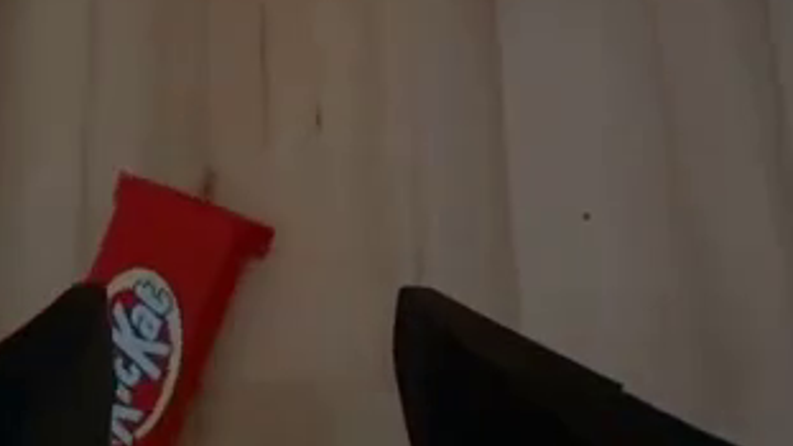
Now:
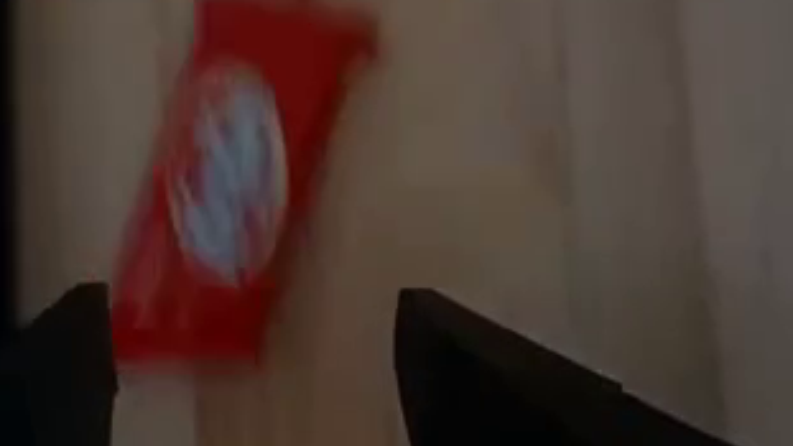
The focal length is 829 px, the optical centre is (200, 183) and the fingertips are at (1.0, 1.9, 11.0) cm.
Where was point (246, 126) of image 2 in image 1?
[147, 300]
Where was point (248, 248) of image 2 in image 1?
[142, 412]
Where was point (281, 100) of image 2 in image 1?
[182, 280]
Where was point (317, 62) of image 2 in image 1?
[216, 244]
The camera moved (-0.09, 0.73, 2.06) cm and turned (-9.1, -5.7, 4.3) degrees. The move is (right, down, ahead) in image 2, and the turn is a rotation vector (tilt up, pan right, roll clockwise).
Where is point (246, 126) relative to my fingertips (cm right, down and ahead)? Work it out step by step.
Match in image 1: (147, 300)
Lens distortion: small
Corrected for the turn = (147, 300) rotated by (9.1, 5.7, -4.3) degrees = (234, 168)
Shift in y = 168 - 126 = 42 px
Pixels from centre = 168 - 183 = -15 px
Depth = (focal length * move down - pixels from centre * move ahead) / shift = (829 * 0.73 - (-15) * 2.06) / 42 = (605.17 - (-30.9)) / 42 = 636.07 / 42 = 15.1 cm
Right of the camera = (x - centre x) * depth / focal length = (246 - 200) * 15.1 / 829 = 0.8 cm
Down from the camera = (y - centre y) * depth / focal length = (126 - 183) * 15.1 / 829 = -1.0 cm
Offset = (right, down, depth) - fingertips = (0.8, -1.0, 15.1) - (1.0, 1.9, 11.0) = (-0.2, -2.9, 4.1) cm
Would closing now pinch that exact spot? no
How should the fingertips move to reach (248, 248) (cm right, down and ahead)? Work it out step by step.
Match in image 1: (142, 412)
Lens distortion: small
Corrected for the turn = (142, 412) rotated by (9.1, 5.7, -4.3) degrees = (237, 275)
Shift in y = 275 - 248 = 27 px
Pixels from centre = 275 - 183 = 92 px
Depth = (focal length * move down - pixels from centre * move ahead) / shift = (829 * 0.73 - 92 * 2.06) / 27 = (605.17 - 189.52) / 27 = 415.65 / 27 = 15.4 cm
Right of the camera = (x - centre x) * depth / focal length = (248 - 200) * 15.4 / 829 = 0.9 cm
Down from the camera = (y - centre y) * depth / focal length = (248 - 183) * 15.4 / 829 = 1.2 cm
Offset = (right, down, depth) - fingertips = (0.9, 1.2, 15.4) - (1.0, 1.9, 11.0) = (-0.1, -0.7, 4.4) cm
Would closing now pinch that exact spot? no
